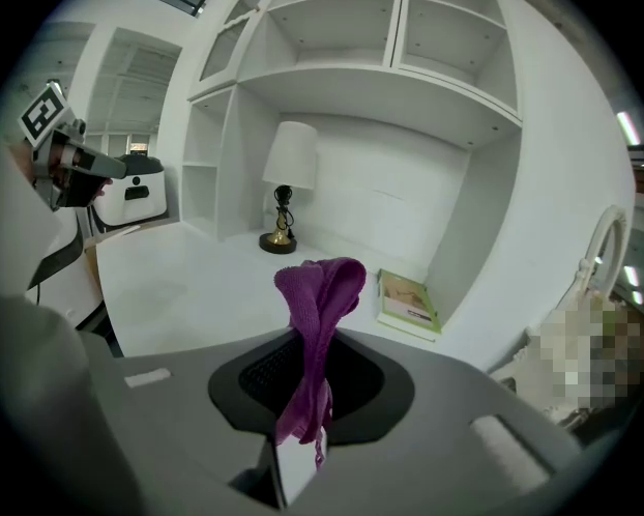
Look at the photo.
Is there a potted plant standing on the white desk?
No, there is no potted plant on the desk.
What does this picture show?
A gripper holds up a purple cloth in front of a white desk with shelves, on which stand a table lamp and a green-edged book or box.
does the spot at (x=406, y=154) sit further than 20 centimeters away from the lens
yes
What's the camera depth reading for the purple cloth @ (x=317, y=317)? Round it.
10 centimeters
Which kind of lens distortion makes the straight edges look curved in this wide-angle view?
Fisheye
